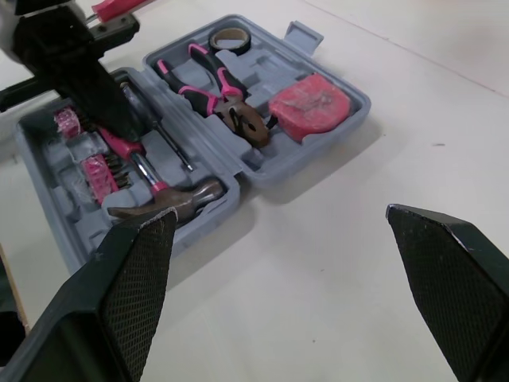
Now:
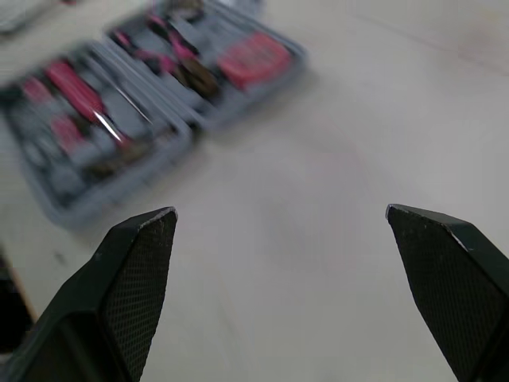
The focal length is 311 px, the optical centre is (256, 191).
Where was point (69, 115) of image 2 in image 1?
[103, 155]
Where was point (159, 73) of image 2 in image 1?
[204, 114]
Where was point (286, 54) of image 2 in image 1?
[347, 102]
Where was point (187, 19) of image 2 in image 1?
[233, 50]
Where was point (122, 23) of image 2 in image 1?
[164, 51]
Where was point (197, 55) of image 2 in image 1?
[247, 96]
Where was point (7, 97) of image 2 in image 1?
[39, 127]
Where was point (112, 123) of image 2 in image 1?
[149, 168]
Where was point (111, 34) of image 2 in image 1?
[153, 64]
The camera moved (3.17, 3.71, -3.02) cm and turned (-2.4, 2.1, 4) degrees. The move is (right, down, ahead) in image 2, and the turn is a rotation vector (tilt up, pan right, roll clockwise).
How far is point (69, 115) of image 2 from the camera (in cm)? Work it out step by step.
Same point in image 1: (103, 155)
Lens distortion: small
Without the rotation = (103, 155) rotated by (2.4, -2.1, -4) degrees = (85, 152)
Parallax in y = 152 - 115 = 37 px
Pixels from centre = 152 - 191 = -39 px
Depth = (focal length * move down - pixels from centre * move ahead) / parallax = (311 * 3.71 - (-39) * (-3.02)) / 37 = (1153.81 - 117.78) / 37 = 1036.03 / 37 = 28.0 cm
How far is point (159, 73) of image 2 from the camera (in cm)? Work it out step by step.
Same point in image 1: (204, 114)
Lens distortion: small
Without the rotation = (204, 114) rotated by (2.4, -2.1, -4) degrees = (186, 104)
Parallax in y = 104 - 73 = 31 px
Pixels from centre = 104 - 191 = -87 px
Depth = (focal length * move down - pixels from centre * move ahead) / parallax = (311 * 3.71 - (-87) * (-3.02)) / 31 = (1153.81 - 262.74) / 31 = 891.07 / 31 = 28.7 cm
